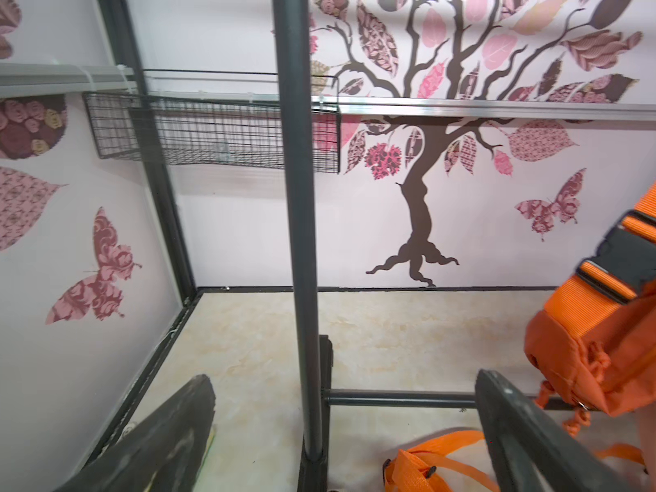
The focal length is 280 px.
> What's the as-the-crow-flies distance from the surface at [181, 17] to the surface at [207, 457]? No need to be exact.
657 mm
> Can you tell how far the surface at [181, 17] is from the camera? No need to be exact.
475 mm
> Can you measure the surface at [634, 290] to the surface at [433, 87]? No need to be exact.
466 mm
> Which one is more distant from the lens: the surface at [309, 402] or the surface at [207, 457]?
the surface at [207, 457]
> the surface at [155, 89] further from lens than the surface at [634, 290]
yes
